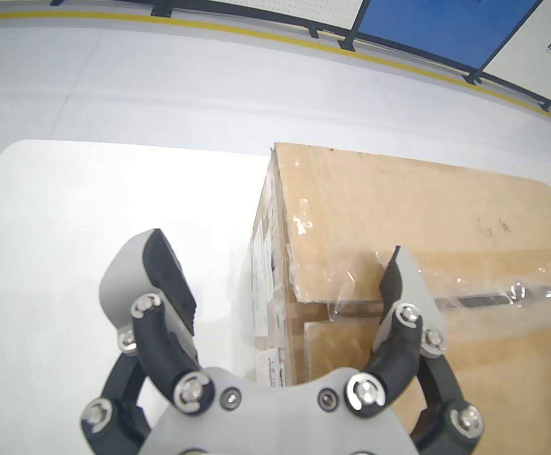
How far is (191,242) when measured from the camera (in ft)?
0.949

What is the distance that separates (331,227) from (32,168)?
0.390 metres

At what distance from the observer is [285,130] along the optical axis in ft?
4.363

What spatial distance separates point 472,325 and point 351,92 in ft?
6.222

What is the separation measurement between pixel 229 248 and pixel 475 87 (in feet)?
10.733

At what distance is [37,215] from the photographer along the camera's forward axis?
0.265 metres

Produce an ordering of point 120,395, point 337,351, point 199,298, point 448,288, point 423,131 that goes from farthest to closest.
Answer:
point 423,131, point 199,298, point 448,288, point 337,351, point 120,395

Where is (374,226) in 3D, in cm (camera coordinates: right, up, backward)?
(6.0, 0.1, -13.9)

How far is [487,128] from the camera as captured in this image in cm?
190.5

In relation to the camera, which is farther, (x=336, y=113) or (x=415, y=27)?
(x=415, y=27)

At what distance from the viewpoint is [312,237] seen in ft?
0.414

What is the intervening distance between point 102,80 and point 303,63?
130.0 cm

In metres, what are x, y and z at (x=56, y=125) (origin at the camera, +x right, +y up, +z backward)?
(-1.020, 0.476, -1.037)

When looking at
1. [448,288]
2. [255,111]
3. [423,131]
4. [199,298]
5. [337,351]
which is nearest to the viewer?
[337,351]

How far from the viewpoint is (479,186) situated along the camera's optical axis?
7.37 inches

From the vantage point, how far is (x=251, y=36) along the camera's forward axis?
67.76 inches

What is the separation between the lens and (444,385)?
65mm

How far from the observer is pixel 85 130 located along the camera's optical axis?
1.055m

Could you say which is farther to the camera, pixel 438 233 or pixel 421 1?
pixel 421 1

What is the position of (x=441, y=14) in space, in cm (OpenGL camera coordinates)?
(138.5, 179.7, -178.9)

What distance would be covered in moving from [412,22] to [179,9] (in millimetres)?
1877

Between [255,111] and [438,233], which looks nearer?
[438,233]
